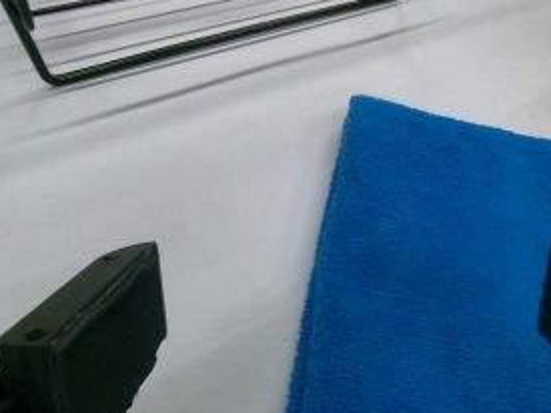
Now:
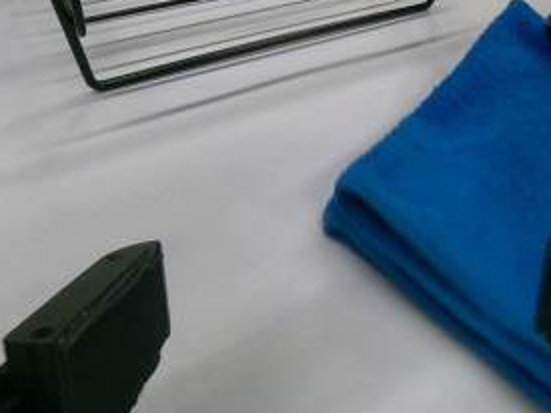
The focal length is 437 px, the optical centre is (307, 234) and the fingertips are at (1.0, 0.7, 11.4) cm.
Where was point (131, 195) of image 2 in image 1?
[89, 194]
